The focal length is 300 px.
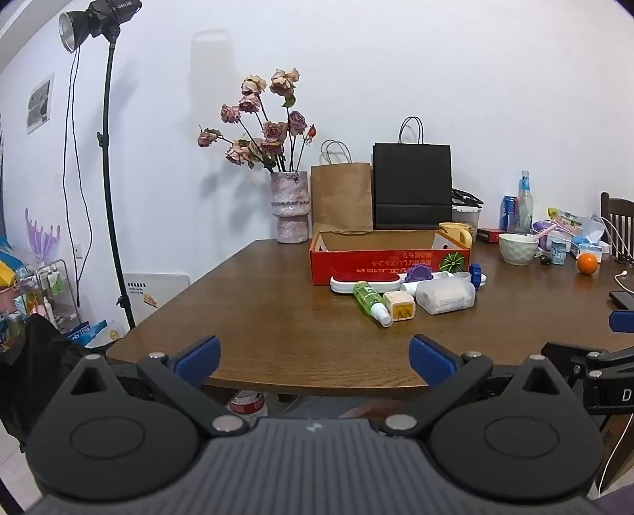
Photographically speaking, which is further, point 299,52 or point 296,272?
point 299,52

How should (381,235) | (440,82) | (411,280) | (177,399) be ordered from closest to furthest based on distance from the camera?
1. (177,399)
2. (411,280)
3. (381,235)
4. (440,82)

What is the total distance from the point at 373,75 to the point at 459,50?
0.375 meters

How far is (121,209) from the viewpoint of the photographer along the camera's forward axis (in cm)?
118.4

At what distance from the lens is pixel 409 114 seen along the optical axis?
922 millimetres

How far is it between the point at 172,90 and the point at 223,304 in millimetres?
1039

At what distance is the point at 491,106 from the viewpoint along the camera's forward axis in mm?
853

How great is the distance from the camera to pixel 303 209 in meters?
0.973

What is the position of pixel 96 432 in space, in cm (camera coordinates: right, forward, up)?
(-4.8, 4.3, -3.7)

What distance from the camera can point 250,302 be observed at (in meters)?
0.534

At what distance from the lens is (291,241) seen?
99.7 centimetres

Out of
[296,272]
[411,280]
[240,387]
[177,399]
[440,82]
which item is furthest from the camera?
[440,82]

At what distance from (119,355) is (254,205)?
0.831 metres

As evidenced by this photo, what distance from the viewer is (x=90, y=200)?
3.923 ft

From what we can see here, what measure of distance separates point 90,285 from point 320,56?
5.409ft

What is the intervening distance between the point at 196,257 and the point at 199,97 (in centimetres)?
67.9

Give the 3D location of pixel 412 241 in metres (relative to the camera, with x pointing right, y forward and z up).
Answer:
(0.264, 0.780, 0.062)

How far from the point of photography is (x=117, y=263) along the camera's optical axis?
0.863m

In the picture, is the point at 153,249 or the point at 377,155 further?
the point at 153,249

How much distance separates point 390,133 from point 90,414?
1.079 m

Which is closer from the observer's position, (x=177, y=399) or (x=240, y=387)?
(x=177, y=399)

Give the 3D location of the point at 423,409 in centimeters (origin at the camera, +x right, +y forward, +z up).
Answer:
(2.7, 6.4, -3.6)

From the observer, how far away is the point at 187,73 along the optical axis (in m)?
0.970
